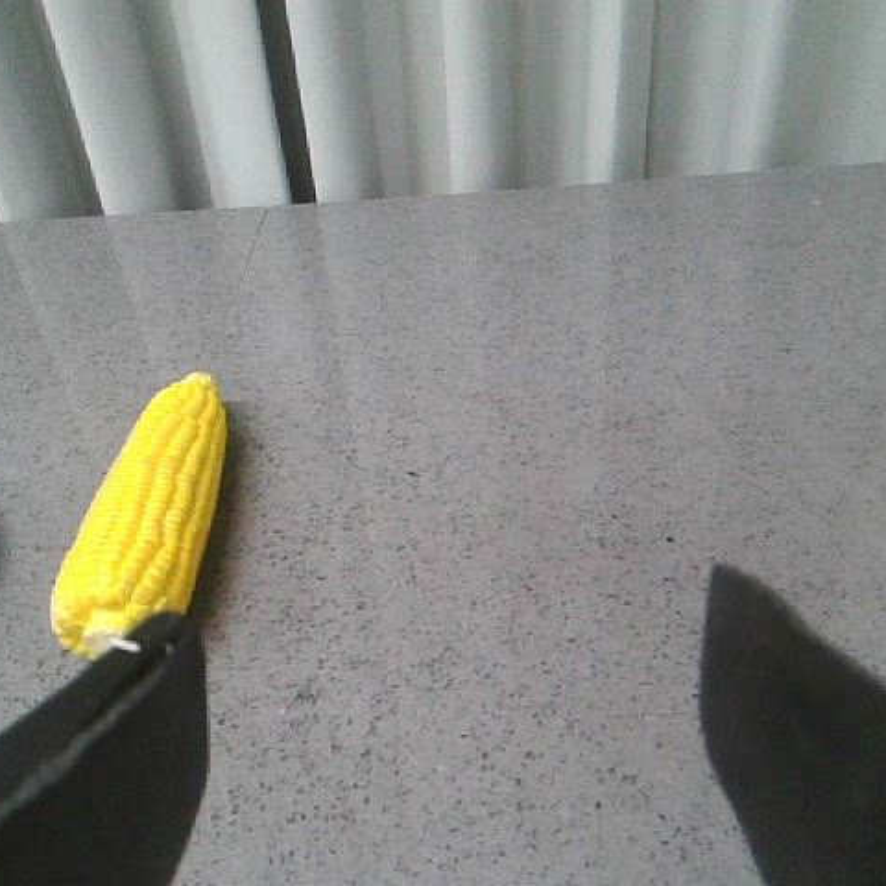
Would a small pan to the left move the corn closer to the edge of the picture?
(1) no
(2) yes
1

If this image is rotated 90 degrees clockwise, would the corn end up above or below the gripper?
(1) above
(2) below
1

